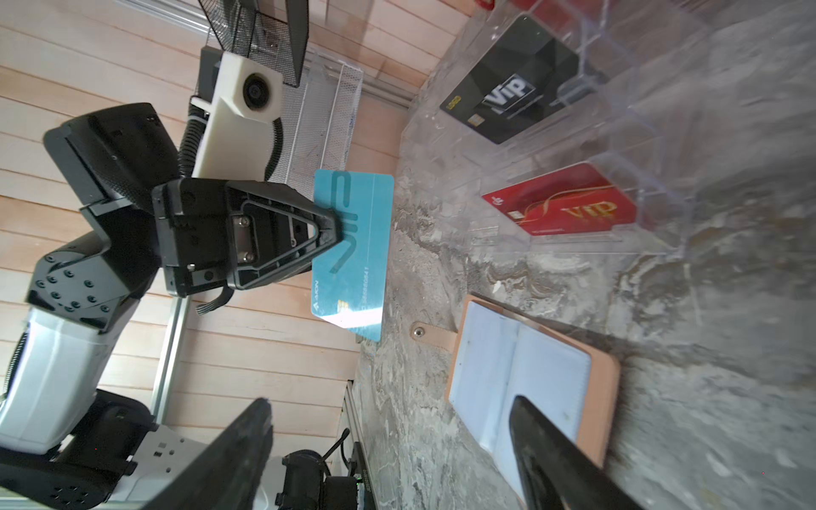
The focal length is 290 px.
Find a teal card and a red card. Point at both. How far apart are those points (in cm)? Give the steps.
Teal card: at (353, 247), depth: about 15.5 cm
Red card: at (566, 202), depth: about 16.6 cm
Offset in the image plane: about 12.5 cm
Depth offset = 16.6 - 15.5 = 1.1 cm
Total distance = sqrt(offset in the image plane^2 + depth offset^2) = sqrt(12.5^2 + 1.1^2) = 12.5 cm
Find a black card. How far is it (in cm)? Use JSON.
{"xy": [513, 88], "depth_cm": 16.2}
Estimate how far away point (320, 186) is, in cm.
16.4
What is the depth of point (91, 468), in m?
0.305
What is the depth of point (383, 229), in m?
0.145
